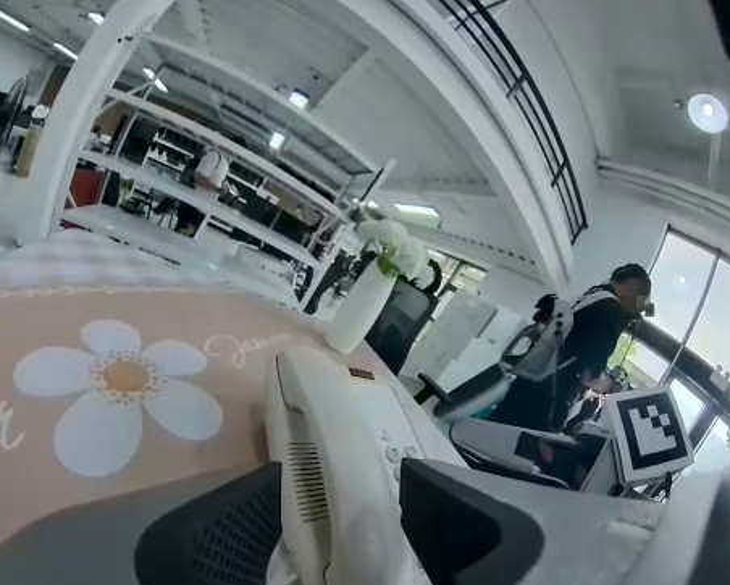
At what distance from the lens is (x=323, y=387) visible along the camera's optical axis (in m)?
0.157

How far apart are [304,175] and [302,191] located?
193.66 inches

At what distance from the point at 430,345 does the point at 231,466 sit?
13.208 feet

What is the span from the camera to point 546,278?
10.346 feet

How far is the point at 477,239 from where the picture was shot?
4465 mm

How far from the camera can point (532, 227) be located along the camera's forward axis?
248.7 cm

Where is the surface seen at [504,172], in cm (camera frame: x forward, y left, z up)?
(206.9, -128.6, 114.9)

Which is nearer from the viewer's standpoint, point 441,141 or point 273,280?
point 273,280

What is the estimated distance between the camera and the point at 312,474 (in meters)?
0.123

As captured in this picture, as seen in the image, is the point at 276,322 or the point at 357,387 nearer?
the point at 357,387

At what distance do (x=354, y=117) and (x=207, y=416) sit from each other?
145.32 inches

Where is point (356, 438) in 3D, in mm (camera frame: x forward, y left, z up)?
(129, 5, -87)

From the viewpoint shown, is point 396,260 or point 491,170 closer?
point 396,260

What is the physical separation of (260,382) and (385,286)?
26.9 centimetres

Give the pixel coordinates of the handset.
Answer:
(325,490)

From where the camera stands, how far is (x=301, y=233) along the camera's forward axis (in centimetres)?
251.4

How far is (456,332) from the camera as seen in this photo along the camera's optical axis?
3.704 metres

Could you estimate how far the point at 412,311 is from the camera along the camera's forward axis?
1227 millimetres
